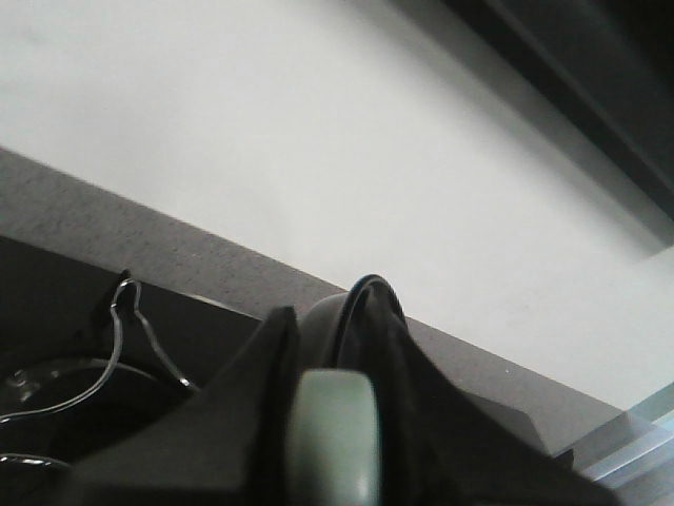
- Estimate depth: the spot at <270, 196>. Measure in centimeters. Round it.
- 51 centimeters.
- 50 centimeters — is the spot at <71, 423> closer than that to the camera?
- Yes.
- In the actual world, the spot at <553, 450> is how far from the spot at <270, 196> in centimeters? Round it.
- 53 centimeters.
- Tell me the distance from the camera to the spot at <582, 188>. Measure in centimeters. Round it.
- 60 centimeters.
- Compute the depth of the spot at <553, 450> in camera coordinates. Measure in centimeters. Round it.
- 71 centimeters.
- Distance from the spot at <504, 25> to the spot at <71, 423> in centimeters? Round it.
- 37 centimeters.
